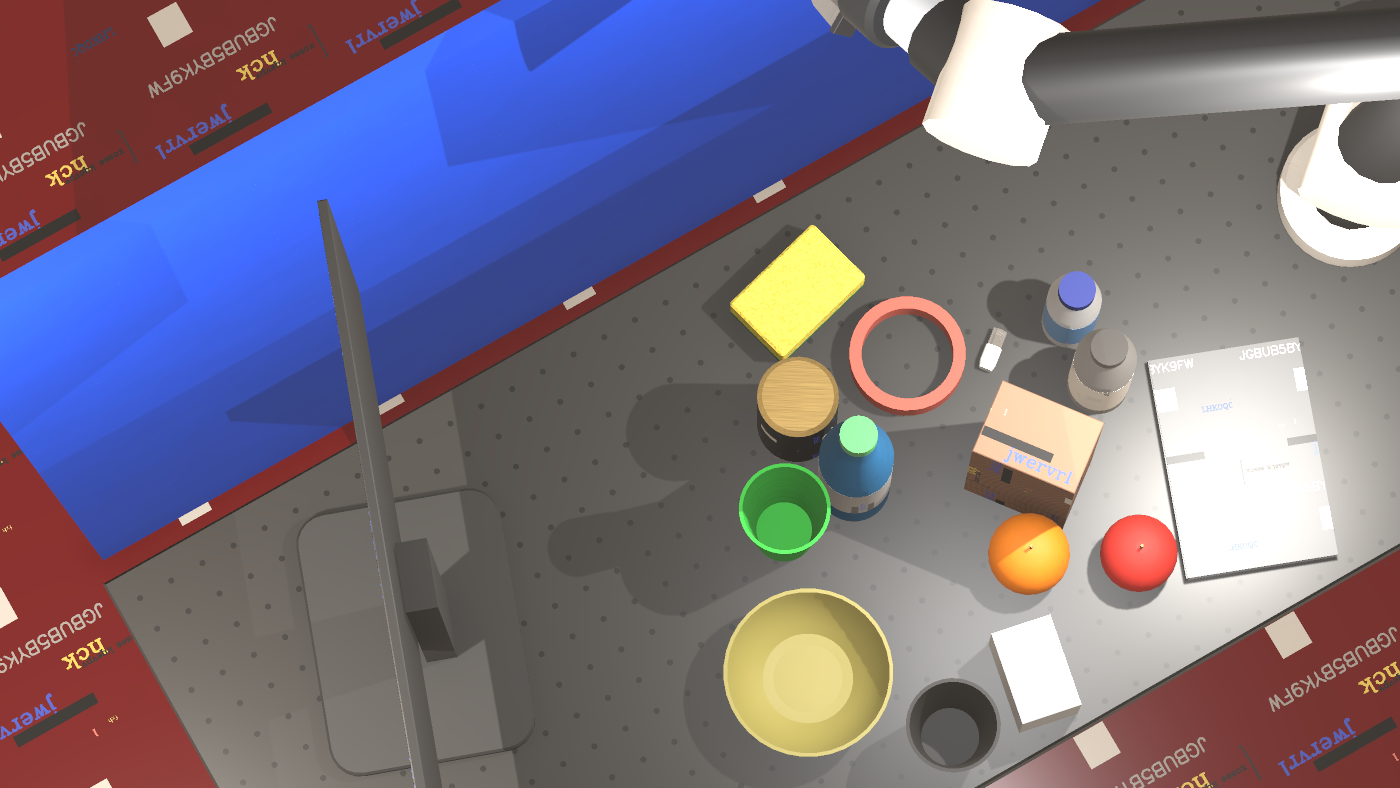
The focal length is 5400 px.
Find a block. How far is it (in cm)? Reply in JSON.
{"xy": [1034, 673], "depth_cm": 436.6}
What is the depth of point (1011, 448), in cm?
428.3
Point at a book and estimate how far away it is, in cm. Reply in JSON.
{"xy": [1242, 459], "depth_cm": 444.4}
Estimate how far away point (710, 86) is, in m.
4.791
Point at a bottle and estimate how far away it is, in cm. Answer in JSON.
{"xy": [1071, 309], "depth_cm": 436.2}
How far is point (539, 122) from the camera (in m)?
4.579
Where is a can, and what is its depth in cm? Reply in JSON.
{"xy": [796, 408], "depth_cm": 434.4}
